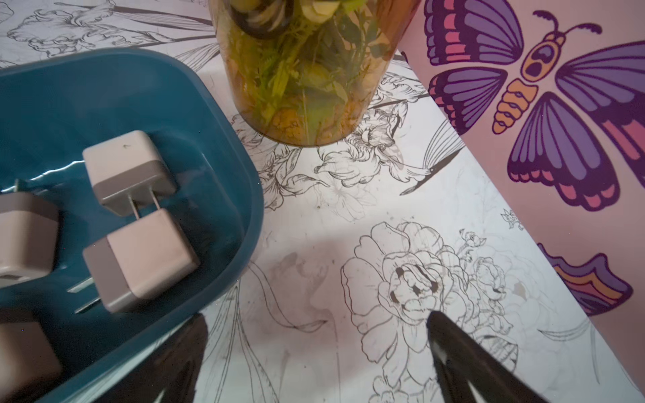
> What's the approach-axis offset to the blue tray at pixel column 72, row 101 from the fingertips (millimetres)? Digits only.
99
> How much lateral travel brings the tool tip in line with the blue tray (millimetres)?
left by 167
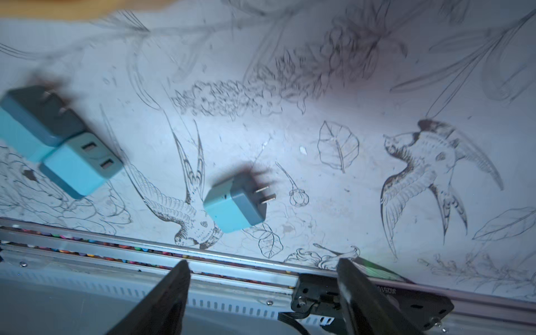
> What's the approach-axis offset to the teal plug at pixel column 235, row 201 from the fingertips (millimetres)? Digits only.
69
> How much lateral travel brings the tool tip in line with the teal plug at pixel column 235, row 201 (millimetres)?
left by 26
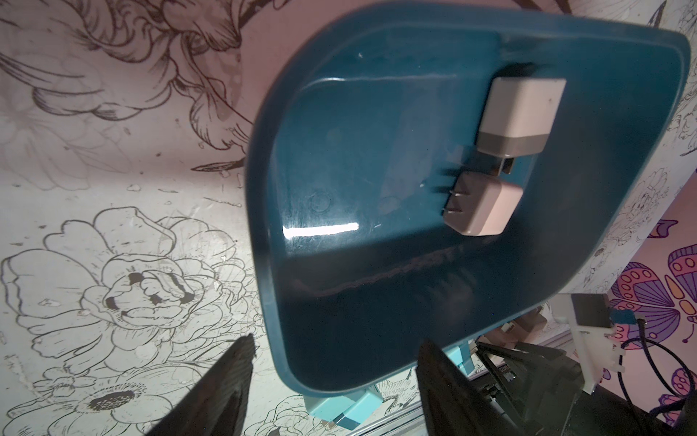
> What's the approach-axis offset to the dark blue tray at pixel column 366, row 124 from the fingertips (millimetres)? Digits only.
84
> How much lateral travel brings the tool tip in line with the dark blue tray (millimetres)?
right by 16
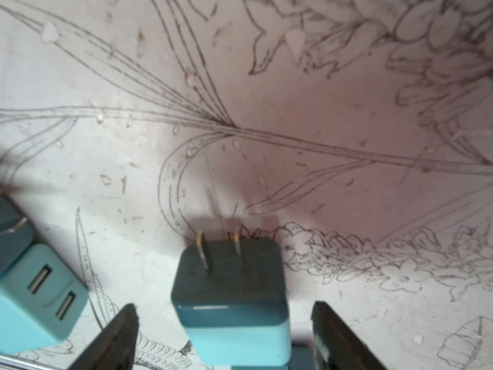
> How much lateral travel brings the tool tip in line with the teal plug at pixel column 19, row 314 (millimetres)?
left by 84
